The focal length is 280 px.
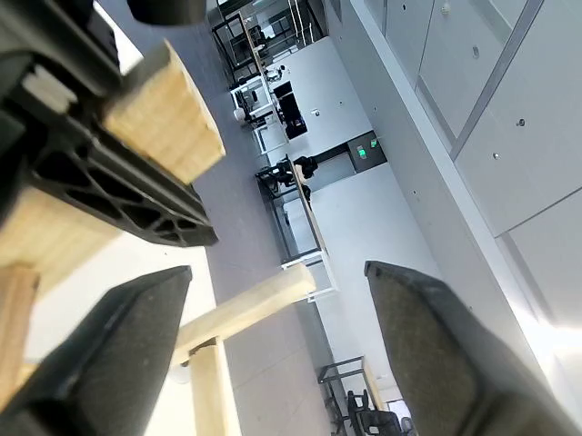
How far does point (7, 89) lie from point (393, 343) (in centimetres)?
14.8

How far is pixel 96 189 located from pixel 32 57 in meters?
0.047

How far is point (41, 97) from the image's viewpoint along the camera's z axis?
0.310 ft

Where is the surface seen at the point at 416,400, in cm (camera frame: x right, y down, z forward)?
(3.3, 4.2, 7.2)

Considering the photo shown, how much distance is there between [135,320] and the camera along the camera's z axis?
0.218 feet

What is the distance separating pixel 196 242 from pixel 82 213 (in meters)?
0.051

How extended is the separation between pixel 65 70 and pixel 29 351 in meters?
0.244

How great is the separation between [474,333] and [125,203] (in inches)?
5.13

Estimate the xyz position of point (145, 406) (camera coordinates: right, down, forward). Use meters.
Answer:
(-0.037, 0.043, 0.071)

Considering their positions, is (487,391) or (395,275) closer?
(487,391)

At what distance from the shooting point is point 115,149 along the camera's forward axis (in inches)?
4.41

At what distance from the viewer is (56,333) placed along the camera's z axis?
0.830ft

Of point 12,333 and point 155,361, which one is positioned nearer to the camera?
point 155,361

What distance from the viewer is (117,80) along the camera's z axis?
0.109 metres

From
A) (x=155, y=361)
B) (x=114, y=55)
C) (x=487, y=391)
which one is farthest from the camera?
(x=114, y=55)

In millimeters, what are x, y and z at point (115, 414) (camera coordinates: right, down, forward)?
(-38, 39, 61)

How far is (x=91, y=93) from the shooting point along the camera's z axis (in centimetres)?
10.6

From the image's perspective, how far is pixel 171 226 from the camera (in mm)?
134

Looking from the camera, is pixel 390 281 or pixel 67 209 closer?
pixel 390 281

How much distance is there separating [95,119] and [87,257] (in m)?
0.075

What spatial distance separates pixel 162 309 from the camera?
3.13 inches

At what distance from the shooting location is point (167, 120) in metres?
0.118

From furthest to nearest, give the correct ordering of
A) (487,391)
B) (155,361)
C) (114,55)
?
(114,55) > (155,361) > (487,391)
